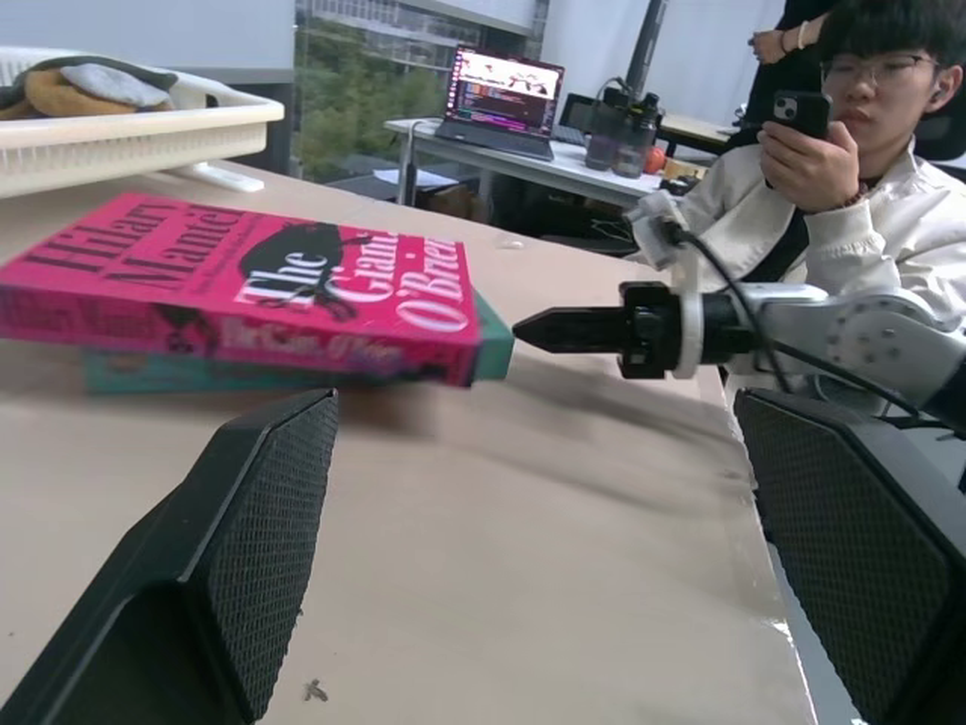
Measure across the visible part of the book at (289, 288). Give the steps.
True size ~ 22.9 cm
Edge pixels: (13, 260), (473, 308)
Apparent size = sqrt((473 - 13)**2 + (308 - 260)**2) = 462 px
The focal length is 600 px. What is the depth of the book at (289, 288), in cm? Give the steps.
Depth = focal length * true size / apparent size = 600 * 22.9 / 462 = 29.7 cm
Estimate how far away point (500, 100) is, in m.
1.60
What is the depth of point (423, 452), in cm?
31.9
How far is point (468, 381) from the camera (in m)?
0.32
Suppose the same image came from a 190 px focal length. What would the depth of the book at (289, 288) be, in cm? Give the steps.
Depth = focal length * true size / apparent size = 190 * 22.9 / 462 = 9.4 cm
